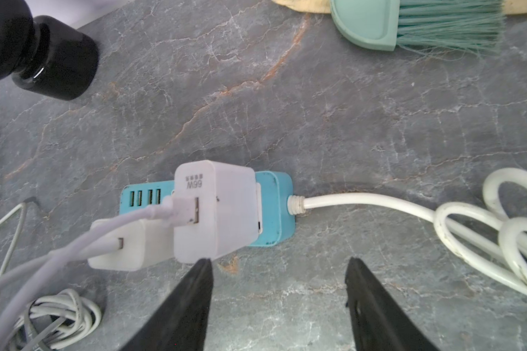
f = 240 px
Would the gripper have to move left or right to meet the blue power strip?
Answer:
Pretty sure it's left.
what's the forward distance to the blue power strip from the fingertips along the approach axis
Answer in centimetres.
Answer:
10.7 cm.
